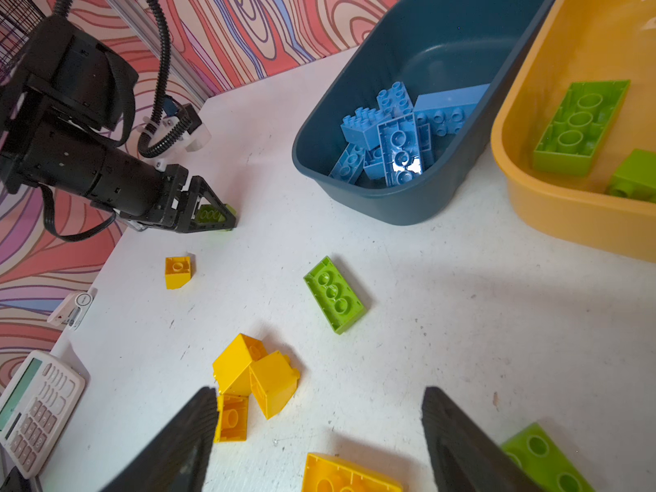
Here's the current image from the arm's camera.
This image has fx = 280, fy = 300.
Prompt: Which has the larger depth value, the point at <292, 359> or the yellow lego at <347, 474>?
Response: point at <292, 359>

Prompt: What distance separates the point at <333, 444> from the yellow lego at <347, 474>? Use cm. Round it.
Response: 3

Prompt: in the picture how much farther away the point at <241, 461> is than the point at <350, 450>
Use cm. Round it.
Response: 3

Prompt: the point at <333, 444> further than 37 centimeters from cam
Answer yes or no.
Response: no

Prompt: Which has the larger distance to the camera, the point at <186, 385> or the point at <335, 331>?
Response: point at <186, 385>

